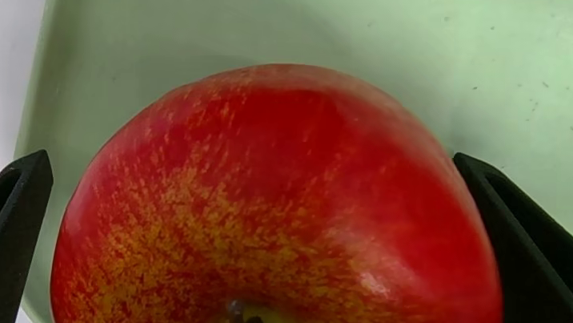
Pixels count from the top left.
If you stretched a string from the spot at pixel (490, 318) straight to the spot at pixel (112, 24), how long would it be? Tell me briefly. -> I'd say 11.2 centimetres.
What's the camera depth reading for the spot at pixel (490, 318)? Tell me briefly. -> Looks like 7.8 centimetres.
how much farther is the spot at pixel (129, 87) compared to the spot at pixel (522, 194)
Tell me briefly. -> Looks like 2.3 centimetres.
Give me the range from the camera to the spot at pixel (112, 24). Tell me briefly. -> Approximately 13.6 centimetres.
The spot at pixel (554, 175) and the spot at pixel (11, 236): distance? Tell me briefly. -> Somewhere around 12.6 centimetres.
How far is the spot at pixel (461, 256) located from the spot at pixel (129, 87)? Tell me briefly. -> The distance is about 9.7 centimetres.
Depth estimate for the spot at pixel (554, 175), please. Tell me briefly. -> Roughly 13.8 centimetres from the viewpoint.
